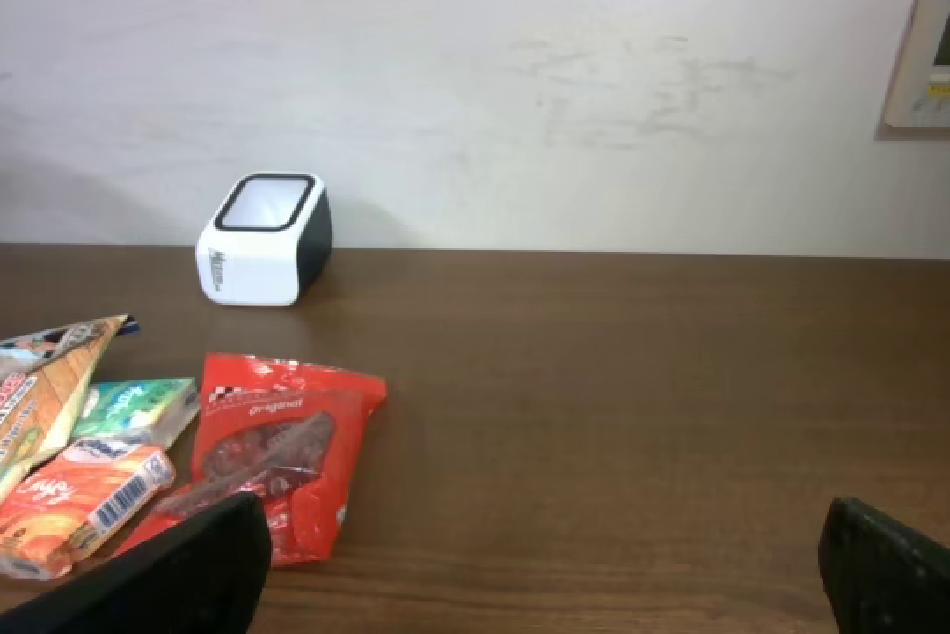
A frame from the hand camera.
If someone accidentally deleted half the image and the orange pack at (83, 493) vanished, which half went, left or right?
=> left
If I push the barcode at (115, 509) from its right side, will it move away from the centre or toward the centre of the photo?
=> away from the centre
